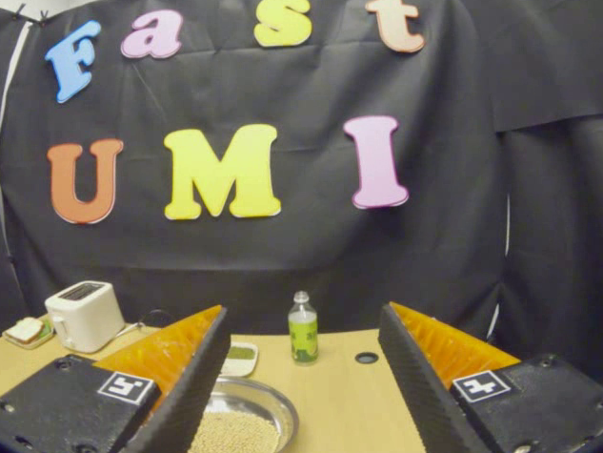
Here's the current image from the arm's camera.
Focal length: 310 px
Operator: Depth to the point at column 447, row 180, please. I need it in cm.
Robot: 86.3 cm
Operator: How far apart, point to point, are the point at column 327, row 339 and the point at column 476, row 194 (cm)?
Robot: 66.6 cm
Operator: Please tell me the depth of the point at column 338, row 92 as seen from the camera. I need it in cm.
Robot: 82.0 cm
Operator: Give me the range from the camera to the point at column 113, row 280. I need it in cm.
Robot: 80.5 cm
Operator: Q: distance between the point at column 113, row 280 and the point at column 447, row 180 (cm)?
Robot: 108.7 cm
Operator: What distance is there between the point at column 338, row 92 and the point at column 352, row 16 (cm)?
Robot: 35.4 cm
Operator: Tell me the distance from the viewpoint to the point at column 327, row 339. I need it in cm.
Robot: 77.7 cm
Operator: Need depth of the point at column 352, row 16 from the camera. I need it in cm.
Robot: 79.1 cm
